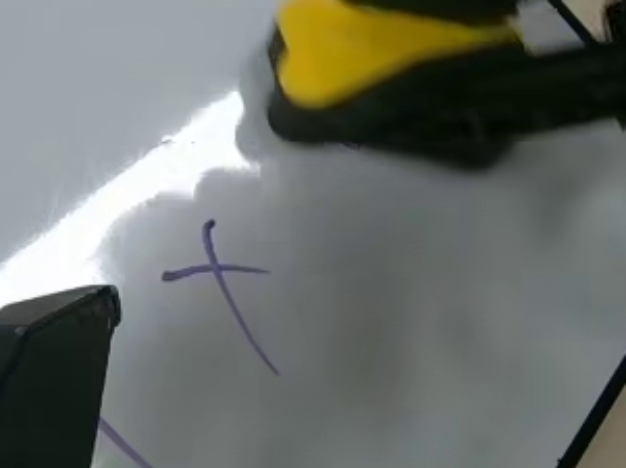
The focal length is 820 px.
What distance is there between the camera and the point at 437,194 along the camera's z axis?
22.4cm

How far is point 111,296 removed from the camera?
10.7 cm

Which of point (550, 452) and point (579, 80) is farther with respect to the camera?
point (550, 452)

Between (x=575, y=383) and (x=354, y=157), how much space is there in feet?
0.29

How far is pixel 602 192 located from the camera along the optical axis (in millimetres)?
250

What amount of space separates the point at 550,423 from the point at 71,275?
12.8cm

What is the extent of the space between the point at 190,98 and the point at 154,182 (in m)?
0.02

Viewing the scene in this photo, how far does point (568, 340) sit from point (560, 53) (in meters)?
0.09

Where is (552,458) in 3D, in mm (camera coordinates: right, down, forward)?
(63, 59, 215)

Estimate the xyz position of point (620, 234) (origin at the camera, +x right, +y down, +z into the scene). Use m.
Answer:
(0.094, 0.000, 0.248)

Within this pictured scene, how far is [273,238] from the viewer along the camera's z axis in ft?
0.66

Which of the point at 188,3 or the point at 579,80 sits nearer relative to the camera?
the point at 579,80

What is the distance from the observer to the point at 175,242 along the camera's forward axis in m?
0.19

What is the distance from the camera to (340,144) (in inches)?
8.50

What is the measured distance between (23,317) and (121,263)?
101mm

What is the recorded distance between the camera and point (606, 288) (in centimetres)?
24.0

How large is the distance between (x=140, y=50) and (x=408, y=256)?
0.09 m

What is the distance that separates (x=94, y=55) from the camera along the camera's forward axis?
197 millimetres

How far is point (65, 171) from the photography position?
0.605ft

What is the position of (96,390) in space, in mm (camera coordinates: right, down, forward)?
(-25, 18, 97)
